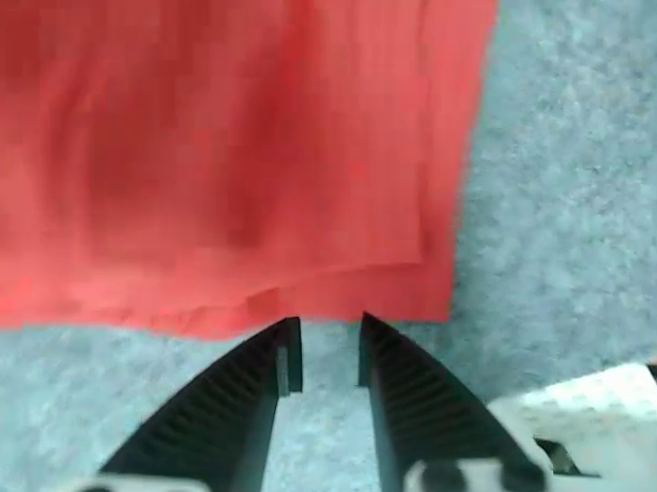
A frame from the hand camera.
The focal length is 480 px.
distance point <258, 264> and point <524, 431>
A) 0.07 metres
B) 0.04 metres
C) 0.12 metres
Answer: C
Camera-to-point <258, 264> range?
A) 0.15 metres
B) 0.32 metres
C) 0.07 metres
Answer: A
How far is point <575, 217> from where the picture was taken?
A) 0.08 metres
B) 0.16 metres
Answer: B
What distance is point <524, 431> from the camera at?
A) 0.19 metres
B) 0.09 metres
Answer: A
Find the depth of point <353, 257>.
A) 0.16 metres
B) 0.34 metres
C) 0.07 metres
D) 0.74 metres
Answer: A
